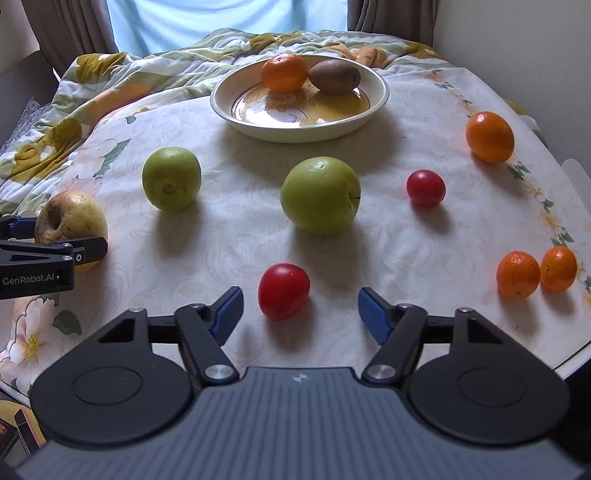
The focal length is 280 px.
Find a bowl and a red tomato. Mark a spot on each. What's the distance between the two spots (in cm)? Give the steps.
Bowl: pixel (243, 79), depth: about 31.0 cm
Red tomato: pixel (284, 287), depth: about 14.9 cm
Gap across the image: about 23.0 cm
Depth gap = 31.0 - 14.9 = 16.1 cm
Distance = sqrt(gap across the image^2 + depth gap^2) = sqrt(23.0^2 + 16.1^2) = 28.1 cm
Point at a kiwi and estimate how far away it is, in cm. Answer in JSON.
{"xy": [333, 77], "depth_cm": 27.2}
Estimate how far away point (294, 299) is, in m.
0.149
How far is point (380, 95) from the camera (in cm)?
25.8
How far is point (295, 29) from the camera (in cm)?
120.4
